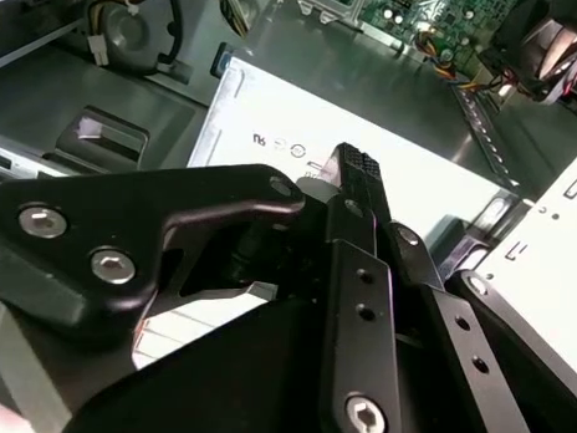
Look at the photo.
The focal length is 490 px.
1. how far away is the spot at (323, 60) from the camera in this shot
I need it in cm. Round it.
24 centimeters
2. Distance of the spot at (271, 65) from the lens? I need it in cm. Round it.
20 centimeters
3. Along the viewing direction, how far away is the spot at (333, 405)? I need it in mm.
63 millimeters
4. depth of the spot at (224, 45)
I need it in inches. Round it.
13 inches
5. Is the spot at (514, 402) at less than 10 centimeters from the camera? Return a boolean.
True
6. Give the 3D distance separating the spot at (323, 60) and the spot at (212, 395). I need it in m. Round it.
0.20 meters
